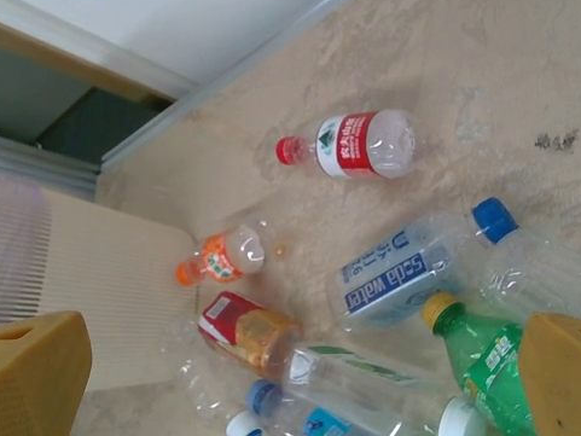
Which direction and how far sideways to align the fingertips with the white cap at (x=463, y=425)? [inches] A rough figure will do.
Right by 4 inches.
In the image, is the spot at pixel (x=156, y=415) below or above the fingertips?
Below.
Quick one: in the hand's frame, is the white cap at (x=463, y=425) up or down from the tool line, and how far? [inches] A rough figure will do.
Down by 9 inches.
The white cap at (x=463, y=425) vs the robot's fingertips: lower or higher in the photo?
Lower.
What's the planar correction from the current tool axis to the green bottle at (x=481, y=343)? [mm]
Right by 119 millimetres, down by 180 millimetres.
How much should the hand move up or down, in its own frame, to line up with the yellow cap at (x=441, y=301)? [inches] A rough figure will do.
Down by 7 inches.
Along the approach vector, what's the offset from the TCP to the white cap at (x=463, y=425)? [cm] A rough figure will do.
13 centimetres.
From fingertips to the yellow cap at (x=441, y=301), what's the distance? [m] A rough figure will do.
0.29 metres.
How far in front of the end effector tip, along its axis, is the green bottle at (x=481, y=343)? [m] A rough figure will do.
0.16 metres.
